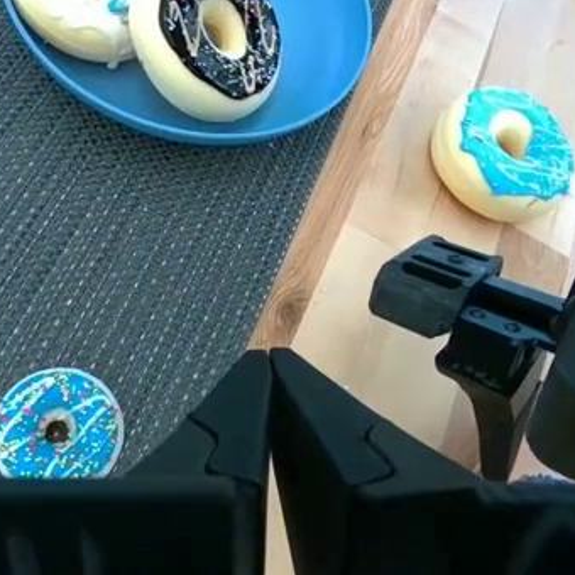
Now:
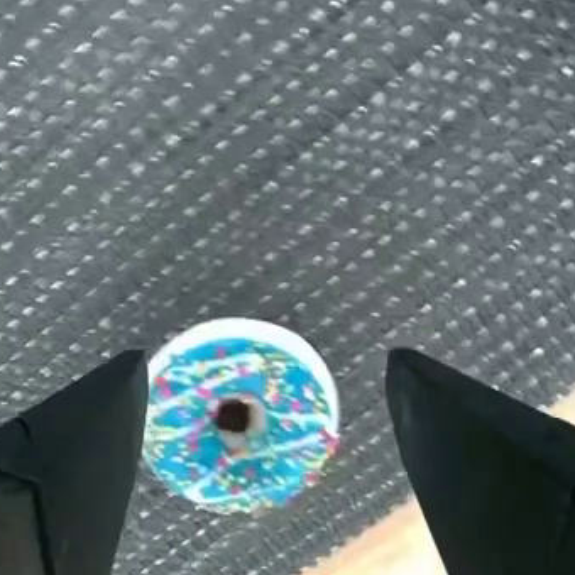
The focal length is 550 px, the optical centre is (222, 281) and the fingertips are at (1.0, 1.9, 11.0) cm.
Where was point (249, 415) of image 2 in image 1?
[66, 426]
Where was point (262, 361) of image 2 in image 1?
[53, 378]
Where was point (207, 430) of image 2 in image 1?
[41, 440]
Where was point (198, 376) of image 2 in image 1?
[20, 401]
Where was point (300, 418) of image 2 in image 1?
[88, 401]
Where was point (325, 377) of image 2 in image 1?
[90, 377]
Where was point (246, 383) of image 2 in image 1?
[49, 395]
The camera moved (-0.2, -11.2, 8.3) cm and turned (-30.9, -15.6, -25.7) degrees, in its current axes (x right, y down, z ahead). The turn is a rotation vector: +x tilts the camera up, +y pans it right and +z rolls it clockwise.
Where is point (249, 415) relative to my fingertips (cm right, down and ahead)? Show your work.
Same point in image 1: (66, 426)
Lens distortion: small
Without the rotation = (66, 426) rotated by (30.9, 15.6, 25.7) degrees = (237, 82)
Disparity in y = 82 - 415 = -333 px
Pixels from centre = 82 - 281 = -199 px
Depth = (focal length * move down - pixels from centre * move ahead) / disparity = (550 * (-11.2) - (-199) * 8.3) / (-333) = (-6160 - (-1651.7)) / (-333) = -4508.3 / (-333) = 13.5 cm
Right of the camera = (x - centre x) * depth / focal length = (249 - 222) * 13.5 / 550 = 0.7 cm
Down from the camera = (y - centre y) * depth / focal length = (415 - 281) * 13.5 / 550 = 3.3 cm
Offset = (right, down, depth) - fingertips = (0.7, 3.3, 13.5) - (1.0, 1.9, 11.0) = (-0.3, 1.4, 2.5) cm
Would the fingertips close on that exact spot? no
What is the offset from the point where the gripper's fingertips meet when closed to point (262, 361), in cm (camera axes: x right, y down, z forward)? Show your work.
Same point in image 1: (53, 378)
Lens distortion: small
Without the rotation = (53, 378) rotated by (30.9, 15.6, 25.7) degrees = (243, 28)
Disparity in y = 28 - 361 = -333 px
Pixels from centre = 28 - 281 = -253 px
Depth = (focal length * move down - pixels from centre * move ahead) / disparity = (550 * (-11.2) - (-253) * 8.3) / (-333) = (-6160 - (-2099.9)) / (-333) = -4060.1 / (-333) = 12.2 cm
Right of the camera = (x - centre x) * depth / focal length = (262 - 222) * 12.2 / 550 = 0.9 cm
Down from the camera = (y - centre y) * depth / focal length = (361 - 281) * 12.2 / 550 = 1.8 cm
Offset = (right, down, depth) - fingertips = (0.9, 1.8, 12.2) - (1.0, 1.9, 11.0) = (-0.1, -0.1, 1.2) cm
Would the fingertips close on that exact spot? maybe
